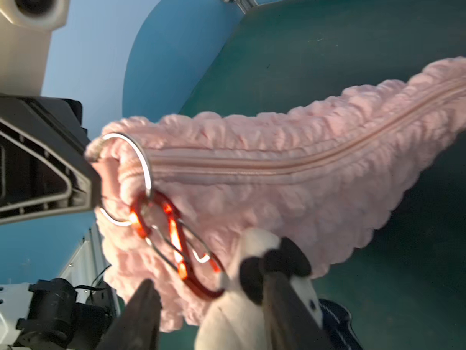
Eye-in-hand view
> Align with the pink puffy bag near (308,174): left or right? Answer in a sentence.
With respect to the fingers, the pink puffy bag is located on the right.
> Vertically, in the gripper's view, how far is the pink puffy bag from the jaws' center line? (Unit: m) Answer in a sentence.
In the gripper's frame, the pink puffy bag sits relative to its pointing line, up or down, at 0.01 metres up.
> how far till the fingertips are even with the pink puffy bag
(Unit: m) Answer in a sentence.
Looking down the gripper's axis, the fingertips are behind the pink puffy bag by 0.07 metres.
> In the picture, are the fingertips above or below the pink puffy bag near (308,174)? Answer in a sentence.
In the picture, the fingertips are below the pink puffy bag near (308,174).
